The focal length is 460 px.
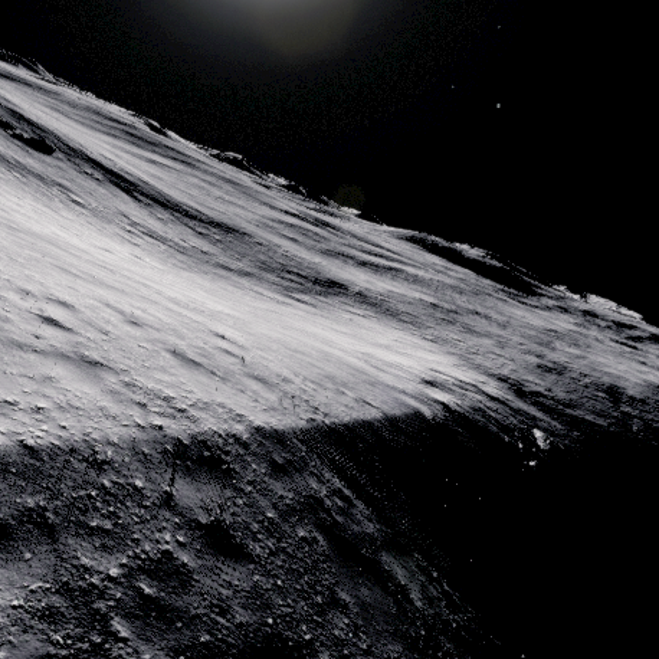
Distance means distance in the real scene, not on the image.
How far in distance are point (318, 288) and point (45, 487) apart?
39749 mm

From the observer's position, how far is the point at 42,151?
121 feet

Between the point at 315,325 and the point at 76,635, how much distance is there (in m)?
23.9

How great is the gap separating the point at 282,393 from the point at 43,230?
11.5 meters

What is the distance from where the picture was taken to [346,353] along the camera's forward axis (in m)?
20.9

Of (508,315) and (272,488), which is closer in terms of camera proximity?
(272,488)

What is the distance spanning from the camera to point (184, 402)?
722cm

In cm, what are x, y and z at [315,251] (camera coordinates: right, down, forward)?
(-183, -1178, 6743)

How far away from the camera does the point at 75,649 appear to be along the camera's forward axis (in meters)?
3.72

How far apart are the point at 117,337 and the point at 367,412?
6.91 metres

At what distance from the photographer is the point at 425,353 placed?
1321 inches

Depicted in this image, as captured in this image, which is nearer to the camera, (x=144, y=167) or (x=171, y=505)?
(x=171, y=505)

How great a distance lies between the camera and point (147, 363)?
308 inches

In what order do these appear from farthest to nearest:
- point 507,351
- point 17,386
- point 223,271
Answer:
1. point 507,351
2. point 223,271
3. point 17,386

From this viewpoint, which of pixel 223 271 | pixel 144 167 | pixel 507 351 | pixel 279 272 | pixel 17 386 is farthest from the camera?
pixel 144 167

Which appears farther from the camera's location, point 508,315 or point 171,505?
point 508,315

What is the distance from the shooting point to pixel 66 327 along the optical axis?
7.38 meters

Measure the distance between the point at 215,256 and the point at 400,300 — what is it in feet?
81.3

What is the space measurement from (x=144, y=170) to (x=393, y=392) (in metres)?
56.1

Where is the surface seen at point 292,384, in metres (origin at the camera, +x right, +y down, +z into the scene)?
(-0.83, 1.27, 11.38)

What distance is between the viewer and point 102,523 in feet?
15.1

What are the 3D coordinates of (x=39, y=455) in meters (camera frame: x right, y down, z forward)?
(-2.60, 1.10, 4.58)

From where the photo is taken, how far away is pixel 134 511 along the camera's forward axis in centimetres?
495
